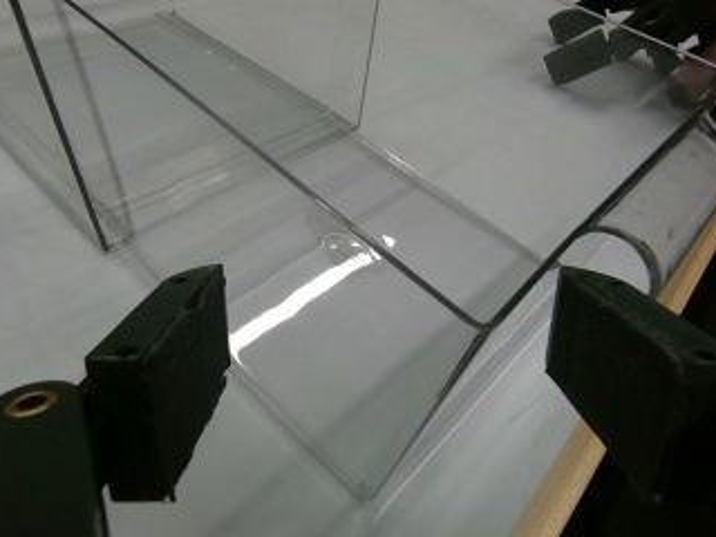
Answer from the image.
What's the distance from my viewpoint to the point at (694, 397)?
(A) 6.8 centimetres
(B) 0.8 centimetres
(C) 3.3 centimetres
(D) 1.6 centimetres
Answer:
A
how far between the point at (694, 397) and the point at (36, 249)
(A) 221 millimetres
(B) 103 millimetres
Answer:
A
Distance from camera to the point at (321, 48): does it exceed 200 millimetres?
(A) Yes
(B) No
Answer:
A
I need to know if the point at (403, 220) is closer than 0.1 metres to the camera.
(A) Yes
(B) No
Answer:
B
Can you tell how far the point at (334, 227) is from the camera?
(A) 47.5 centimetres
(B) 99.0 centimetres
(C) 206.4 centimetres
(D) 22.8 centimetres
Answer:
D
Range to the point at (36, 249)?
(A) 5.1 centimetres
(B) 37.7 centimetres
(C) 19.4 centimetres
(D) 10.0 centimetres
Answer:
C
